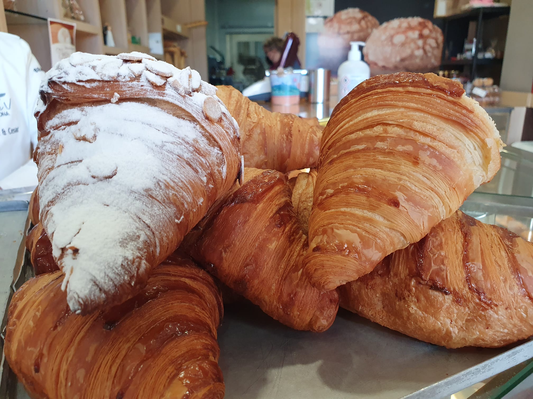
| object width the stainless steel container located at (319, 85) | 0.07 meters. |
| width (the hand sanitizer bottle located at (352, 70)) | 0.08 meters. |
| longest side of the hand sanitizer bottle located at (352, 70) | 0.17 meters. |
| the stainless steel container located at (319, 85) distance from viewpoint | 1.74 meters. |
